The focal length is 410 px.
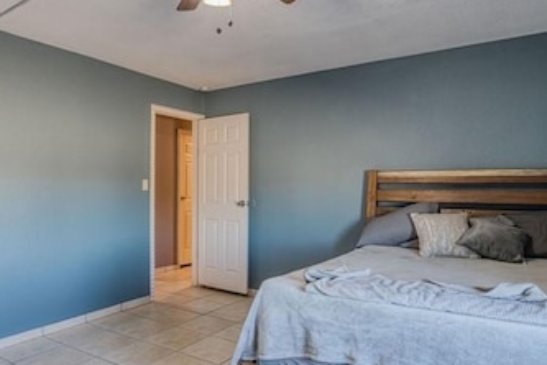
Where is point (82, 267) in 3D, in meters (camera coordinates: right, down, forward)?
(-1.79, 0.79, 3.61)

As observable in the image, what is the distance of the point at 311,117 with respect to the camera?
172 inches

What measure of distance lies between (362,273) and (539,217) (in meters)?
1.76

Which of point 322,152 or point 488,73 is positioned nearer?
point 488,73

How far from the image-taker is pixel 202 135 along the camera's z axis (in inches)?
198

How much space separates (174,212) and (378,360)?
15.8ft

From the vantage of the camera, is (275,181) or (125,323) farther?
(275,181)

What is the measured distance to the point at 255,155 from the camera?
4.71m

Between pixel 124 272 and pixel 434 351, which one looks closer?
pixel 434 351

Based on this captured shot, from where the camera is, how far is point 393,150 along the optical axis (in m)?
3.92

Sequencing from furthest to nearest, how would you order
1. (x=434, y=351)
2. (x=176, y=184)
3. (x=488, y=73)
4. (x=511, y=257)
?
1. (x=176, y=184)
2. (x=488, y=73)
3. (x=511, y=257)
4. (x=434, y=351)

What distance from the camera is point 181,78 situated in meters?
4.44

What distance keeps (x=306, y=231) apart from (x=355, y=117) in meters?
1.27

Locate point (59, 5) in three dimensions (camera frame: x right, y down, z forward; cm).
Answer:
(-145, -119, 260)

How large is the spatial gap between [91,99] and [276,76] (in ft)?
6.45

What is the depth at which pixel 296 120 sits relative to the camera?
14.6 ft

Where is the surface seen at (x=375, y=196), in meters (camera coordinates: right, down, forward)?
(0.92, 0.13, 3.91)

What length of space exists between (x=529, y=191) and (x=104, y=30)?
3.51 metres

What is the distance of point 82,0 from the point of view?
8.30 feet

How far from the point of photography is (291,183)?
446 cm

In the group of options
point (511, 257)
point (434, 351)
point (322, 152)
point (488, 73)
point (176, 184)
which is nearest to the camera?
point (434, 351)

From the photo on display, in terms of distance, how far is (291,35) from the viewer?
3.28 meters

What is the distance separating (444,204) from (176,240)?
13.0 ft
